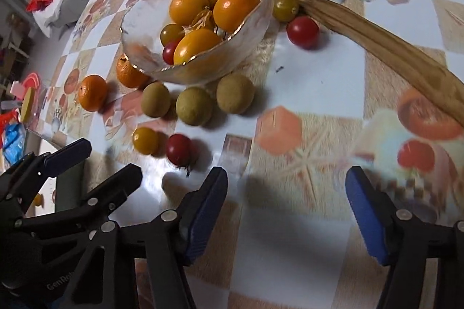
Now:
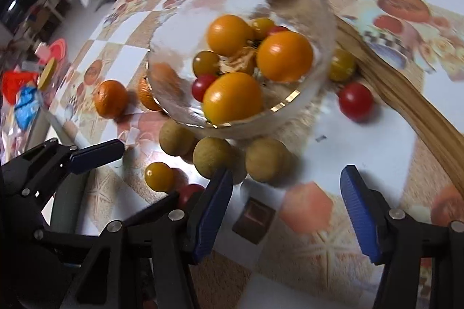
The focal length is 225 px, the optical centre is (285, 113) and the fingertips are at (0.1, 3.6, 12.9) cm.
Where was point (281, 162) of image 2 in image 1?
[246, 89]
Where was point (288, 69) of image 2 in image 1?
[238, 16]
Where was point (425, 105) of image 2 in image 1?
[367, 24]
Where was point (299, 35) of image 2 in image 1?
out of view
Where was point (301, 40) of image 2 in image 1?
out of view
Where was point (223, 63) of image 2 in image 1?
[187, 29]
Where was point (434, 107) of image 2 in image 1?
[377, 25]
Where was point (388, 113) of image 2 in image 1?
[336, 38]
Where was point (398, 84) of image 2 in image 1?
[340, 13]
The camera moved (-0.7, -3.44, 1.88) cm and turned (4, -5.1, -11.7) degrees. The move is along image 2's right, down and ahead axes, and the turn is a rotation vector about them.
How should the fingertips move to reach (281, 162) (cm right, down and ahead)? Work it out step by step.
Match in image 1: (246, 89)
Lens distortion: small
Corrected for the turn = (246, 89) rotated by (-4, 5.1, 11.7) degrees = (270, 100)
Disparity in y = 100 − 162 = -62 px
Pixels from centre = 100 − 113 = -13 px
Depth = (focal length × move down − pixels from centre × move ahead) / disparity = (225 × (-3.44) − (-13) × 1.88) / (-62) = (-774 − (-24.44)) / (-62) = -749.56 / (-62) = 12.1 cm
Right of the camera = (x − centre x) × depth / focal length = (281 − 285) × 12.1 / 225 = -0.2 cm
Down from the camera = (y − centre y) × depth / focal length = (162 − 113) × 12.1 / 225 = 2.6 cm
From the fingertips = (right, down, depth) − fingertips = (-0.2, 2.6, 12.1) − (0.1, 3.6, 12.9) = (-0.3, -1.0, -0.8) cm
Would closing now pinch that exact spot? maybe
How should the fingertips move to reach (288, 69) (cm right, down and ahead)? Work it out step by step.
Match in image 1: (238, 16)
Lens distortion: too large to triangulate
Depth ≈ 13.0 cm
Right of the camera = (x − centre x) × depth / focal length = (288 − 285) × 13.0 / 225 = 0.2 cm
Down from the camera = (y − centre y) × depth / focal length = (69 − 113) × 13.0 / 225 = -2.5 cm
From the fingertips = (right, down, depth) − fingertips = (0.2, -2.5, 13.0) − (0.1, 3.6, 12.9) = (0.1, -6.1, 0.1) cm
Would closing now pinch that exact spot? no
